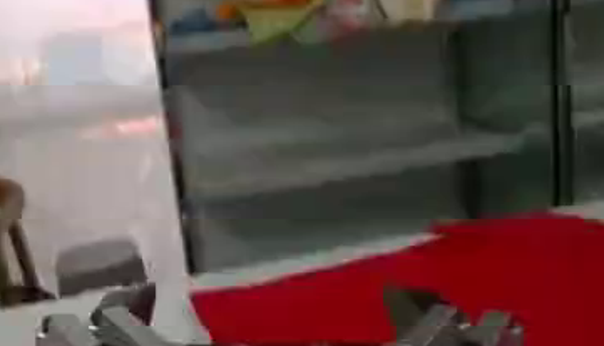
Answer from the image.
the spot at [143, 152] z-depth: 1.86 m
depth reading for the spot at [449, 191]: 1.89 m
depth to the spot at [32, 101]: 1.75 m
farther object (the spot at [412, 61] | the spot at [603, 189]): the spot at [412, 61]
